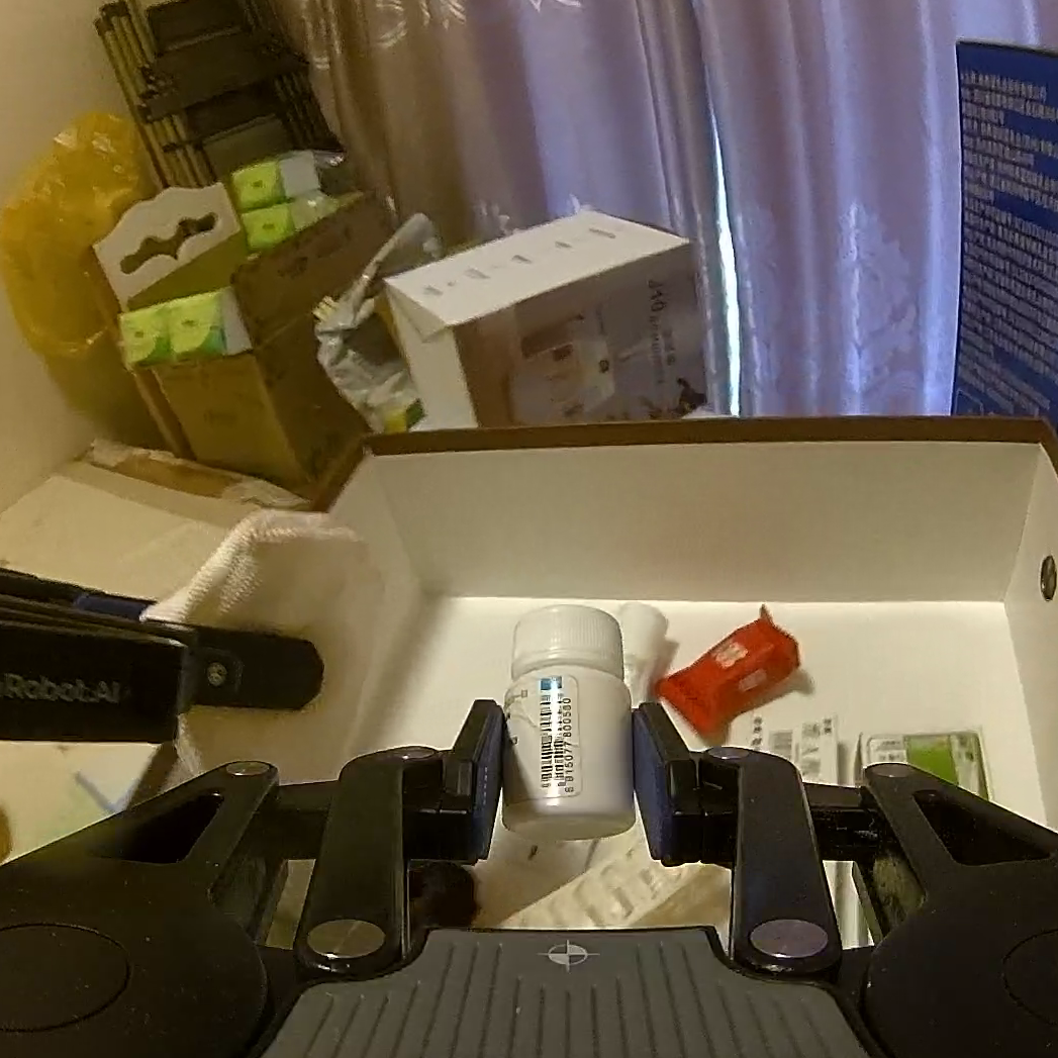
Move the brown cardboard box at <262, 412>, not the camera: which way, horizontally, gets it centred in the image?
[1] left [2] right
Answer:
2
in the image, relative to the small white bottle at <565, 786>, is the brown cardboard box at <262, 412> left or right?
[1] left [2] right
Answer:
1
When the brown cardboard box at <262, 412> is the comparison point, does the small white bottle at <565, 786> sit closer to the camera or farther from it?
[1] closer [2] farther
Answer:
1
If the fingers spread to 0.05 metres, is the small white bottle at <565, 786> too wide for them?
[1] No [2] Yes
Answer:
1
